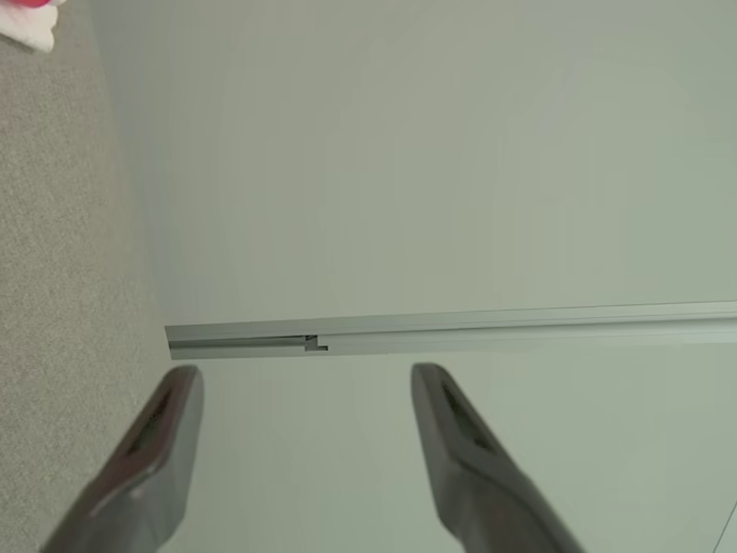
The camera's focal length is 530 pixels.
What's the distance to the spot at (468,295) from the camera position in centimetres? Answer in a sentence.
The depth of the spot at (468,295) is 76.0 centimeters.
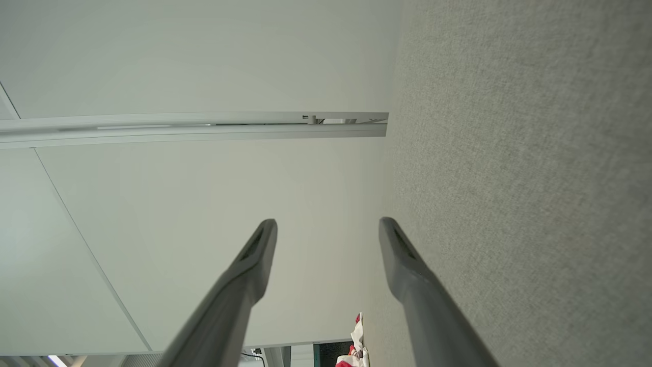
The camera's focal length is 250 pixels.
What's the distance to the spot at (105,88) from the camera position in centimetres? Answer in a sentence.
The depth of the spot at (105,88) is 60.1 centimeters.
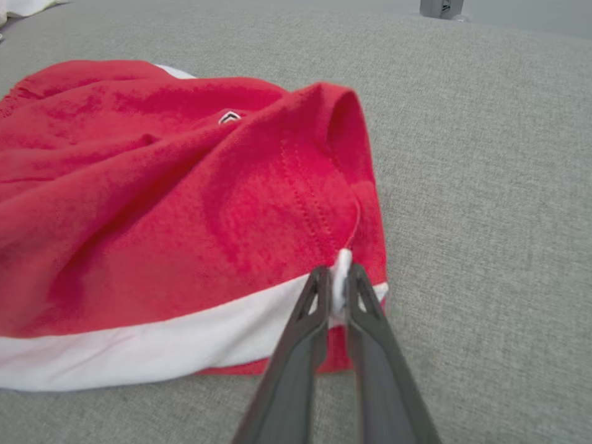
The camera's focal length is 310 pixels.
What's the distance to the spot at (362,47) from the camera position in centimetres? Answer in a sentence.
The depth of the spot at (362,47) is 22.3 centimeters.
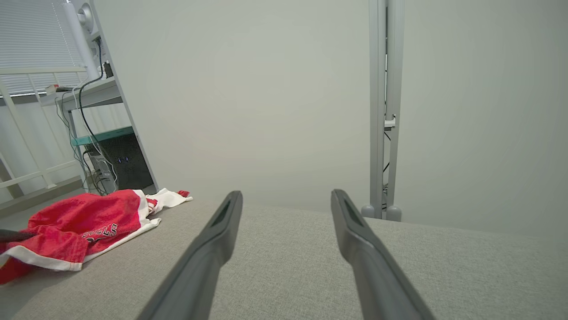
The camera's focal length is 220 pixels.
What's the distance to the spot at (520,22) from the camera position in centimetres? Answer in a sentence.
The depth of the spot at (520,22) is 37.7 centimeters.
